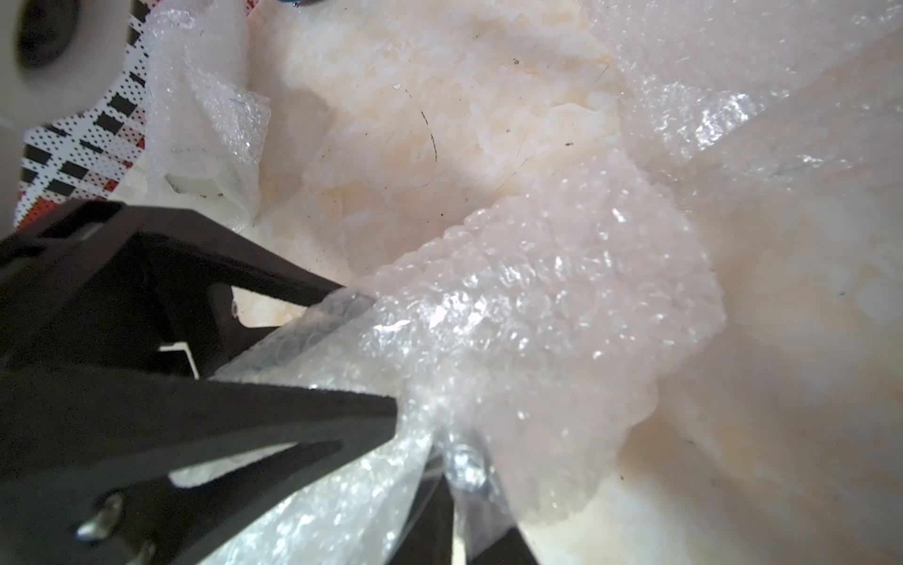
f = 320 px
| pre-approach end effector alignment for the bubble wrap @ (208, 118) | 8 inches left, 3 inches up |
| the bubble wrap @ (208, 118) depth along approach from fingertips | 9 inches |
